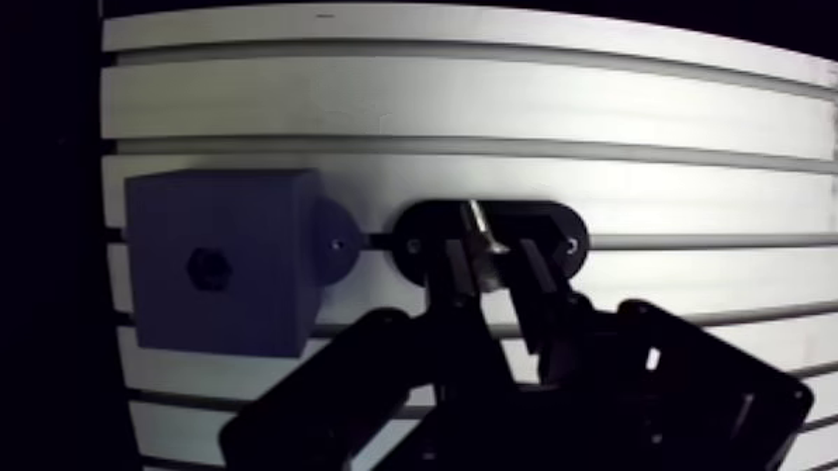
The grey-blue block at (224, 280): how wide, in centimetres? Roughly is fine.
8 cm
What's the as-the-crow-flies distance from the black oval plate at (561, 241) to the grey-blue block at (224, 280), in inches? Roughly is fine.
7 in
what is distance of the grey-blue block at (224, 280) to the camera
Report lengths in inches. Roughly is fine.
8 in
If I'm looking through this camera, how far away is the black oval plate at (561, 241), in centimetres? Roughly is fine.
27 cm
